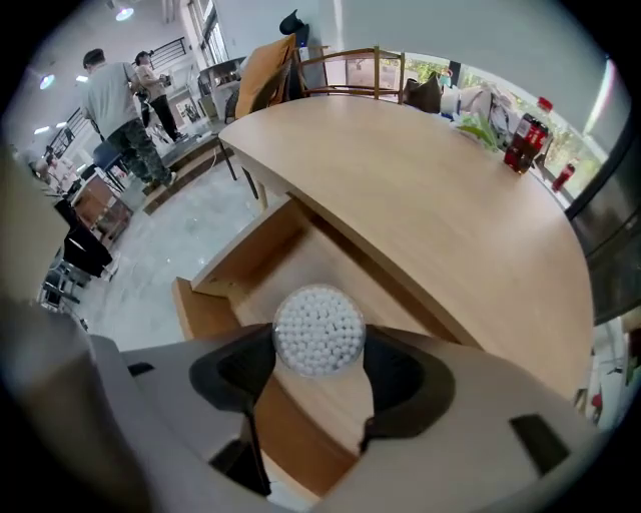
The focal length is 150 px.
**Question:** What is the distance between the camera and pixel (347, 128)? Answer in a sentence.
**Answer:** Pixel (347, 128) sits about 8.0 inches away.

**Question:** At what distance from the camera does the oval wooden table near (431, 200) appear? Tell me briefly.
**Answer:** Looks like 4.5 inches.

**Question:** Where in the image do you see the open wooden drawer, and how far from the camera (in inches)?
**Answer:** (262, 263), 9.2 inches

